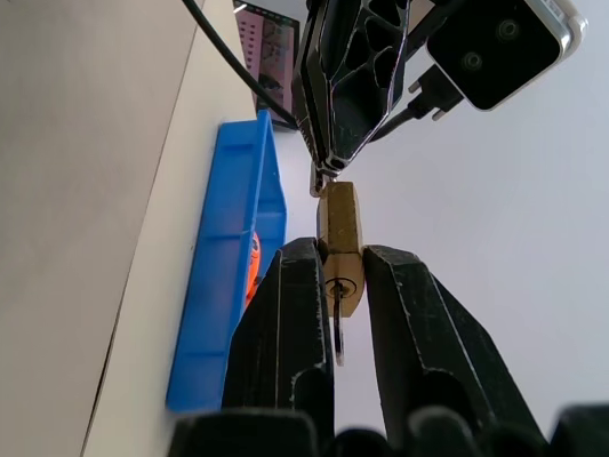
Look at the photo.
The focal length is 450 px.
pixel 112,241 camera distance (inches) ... 11.2
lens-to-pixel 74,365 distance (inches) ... 9.7
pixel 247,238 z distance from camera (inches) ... 17.1
